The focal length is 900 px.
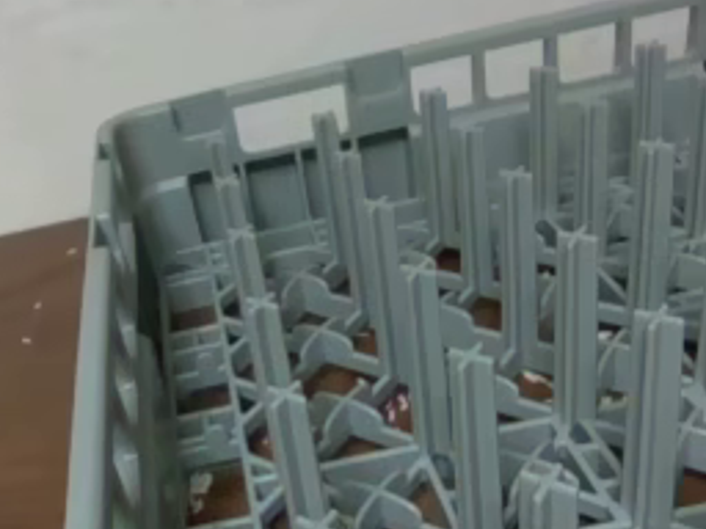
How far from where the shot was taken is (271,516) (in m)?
0.31

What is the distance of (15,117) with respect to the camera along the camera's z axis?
0.56 metres

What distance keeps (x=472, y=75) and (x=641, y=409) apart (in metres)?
0.26

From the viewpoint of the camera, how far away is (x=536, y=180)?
0.48 metres

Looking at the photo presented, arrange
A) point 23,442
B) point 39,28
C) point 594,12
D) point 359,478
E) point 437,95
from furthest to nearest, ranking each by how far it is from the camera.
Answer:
point 39,28, point 594,12, point 437,95, point 23,442, point 359,478

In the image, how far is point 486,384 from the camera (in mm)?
255

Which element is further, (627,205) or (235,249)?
(627,205)

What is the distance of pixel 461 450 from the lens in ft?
0.89

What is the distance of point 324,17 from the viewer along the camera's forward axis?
1.900 feet

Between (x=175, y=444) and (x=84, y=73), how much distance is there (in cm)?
30.9

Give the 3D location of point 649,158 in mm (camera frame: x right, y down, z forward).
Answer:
(111, -40, 372)

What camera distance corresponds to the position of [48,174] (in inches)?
23.03

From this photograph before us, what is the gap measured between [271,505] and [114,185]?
171 millimetres

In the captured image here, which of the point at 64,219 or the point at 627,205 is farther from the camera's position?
the point at 64,219

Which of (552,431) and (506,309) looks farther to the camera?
(506,309)

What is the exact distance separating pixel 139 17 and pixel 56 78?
6.6cm

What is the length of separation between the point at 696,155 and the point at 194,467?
287mm

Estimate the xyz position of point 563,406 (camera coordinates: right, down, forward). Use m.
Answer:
(0.074, 0.052, 0.340)

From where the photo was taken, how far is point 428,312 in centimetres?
31.3

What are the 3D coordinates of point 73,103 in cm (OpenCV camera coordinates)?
(-18.2, -10.6, 56.7)

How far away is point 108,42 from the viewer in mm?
556

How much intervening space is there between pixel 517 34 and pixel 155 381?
0.27 metres

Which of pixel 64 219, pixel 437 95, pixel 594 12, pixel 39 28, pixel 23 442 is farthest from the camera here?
pixel 64 219
